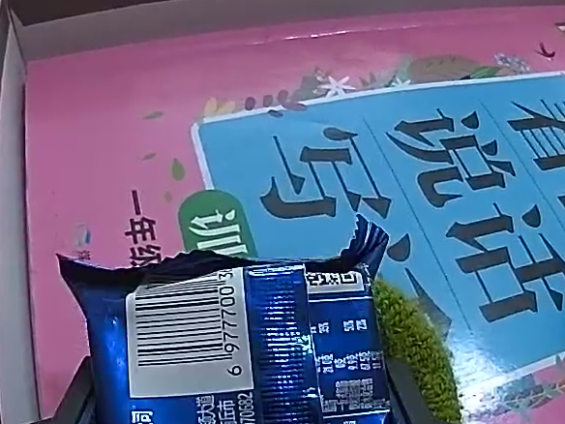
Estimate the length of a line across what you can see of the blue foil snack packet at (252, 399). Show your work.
Real size ≈ 5.0 cm
Endpoints: (98, 408), (387, 392)
Size in pixels = √((387 - 98)² + (408 - 392)²) = 289 px
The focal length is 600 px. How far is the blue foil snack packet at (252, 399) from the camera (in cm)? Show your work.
Depth = focal length · real size / size in pixels = 600 · 5.0 / 289 = 10.4 cm
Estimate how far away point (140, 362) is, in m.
0.101
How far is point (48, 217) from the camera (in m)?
0.175
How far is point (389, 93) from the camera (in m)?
0.214
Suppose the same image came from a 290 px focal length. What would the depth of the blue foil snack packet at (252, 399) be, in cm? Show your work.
Depth = focal length · real size / size in pixels = 290 · 5.0 / 289 = 5.0 cm
